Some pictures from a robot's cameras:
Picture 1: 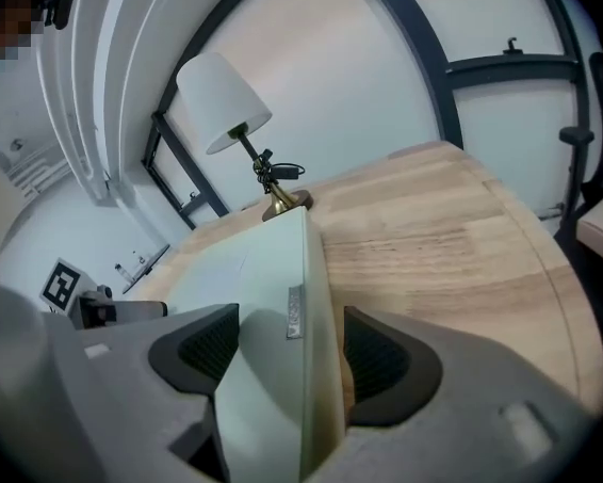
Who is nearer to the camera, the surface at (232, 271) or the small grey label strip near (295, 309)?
The small grey label strip near (295, 309)
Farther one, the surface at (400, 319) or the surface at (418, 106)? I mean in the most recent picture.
The surface at (418, 106)
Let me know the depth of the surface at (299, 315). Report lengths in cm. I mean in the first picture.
9.0 centimetres
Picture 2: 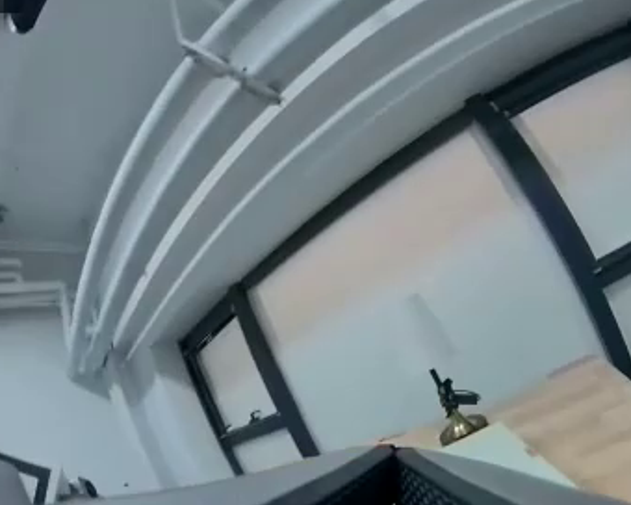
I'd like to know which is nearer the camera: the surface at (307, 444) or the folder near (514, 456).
The folder near (514, 456)
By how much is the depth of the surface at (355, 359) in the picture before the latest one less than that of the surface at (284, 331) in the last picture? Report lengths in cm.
153.6 centimetres
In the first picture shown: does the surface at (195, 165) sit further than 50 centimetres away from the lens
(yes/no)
Yes
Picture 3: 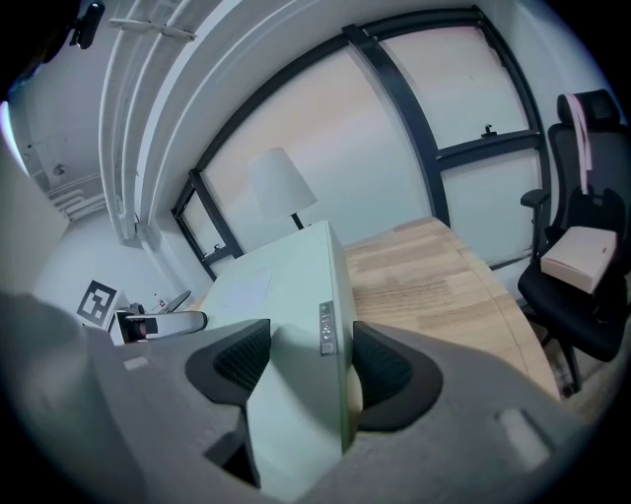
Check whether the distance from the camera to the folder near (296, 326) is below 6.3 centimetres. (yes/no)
No
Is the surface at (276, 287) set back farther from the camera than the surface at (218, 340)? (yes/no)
Yes
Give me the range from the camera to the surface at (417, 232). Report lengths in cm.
40.4 centimetres
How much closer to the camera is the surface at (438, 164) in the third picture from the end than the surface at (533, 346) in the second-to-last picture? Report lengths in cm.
58.1 centimetres
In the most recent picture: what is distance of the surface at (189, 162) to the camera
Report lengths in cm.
96.0 centimetres
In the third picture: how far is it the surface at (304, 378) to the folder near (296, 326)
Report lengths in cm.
3.6 centimetres
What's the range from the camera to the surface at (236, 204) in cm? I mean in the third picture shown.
115.9 centimetres
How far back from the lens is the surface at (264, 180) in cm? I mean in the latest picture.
31.7 centimetres
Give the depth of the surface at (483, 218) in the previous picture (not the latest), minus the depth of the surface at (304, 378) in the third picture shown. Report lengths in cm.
92.5 centimetres
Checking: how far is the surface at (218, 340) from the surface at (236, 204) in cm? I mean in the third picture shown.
133.9 centimetres
